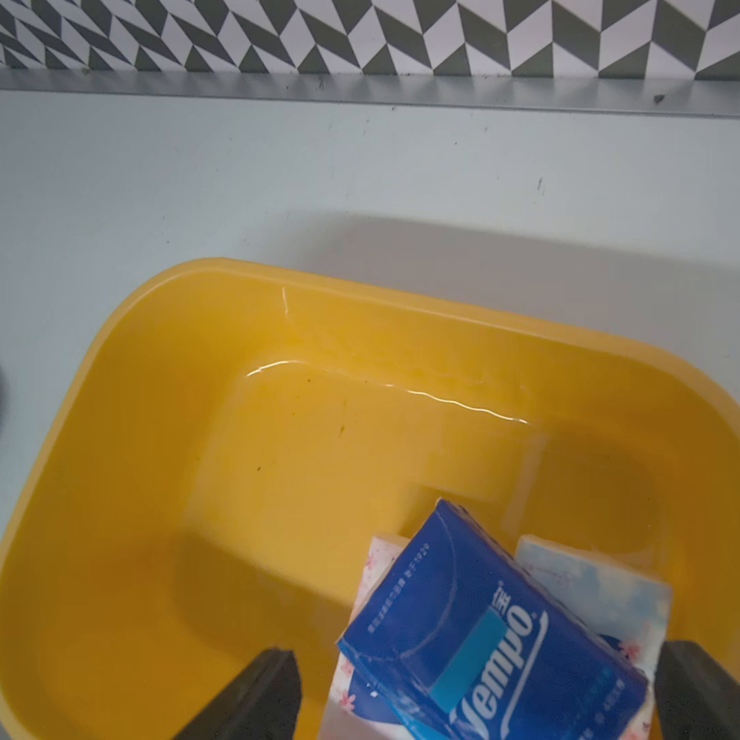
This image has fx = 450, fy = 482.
fingertip distance (the dark blue pack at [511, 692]) ... 46 mm
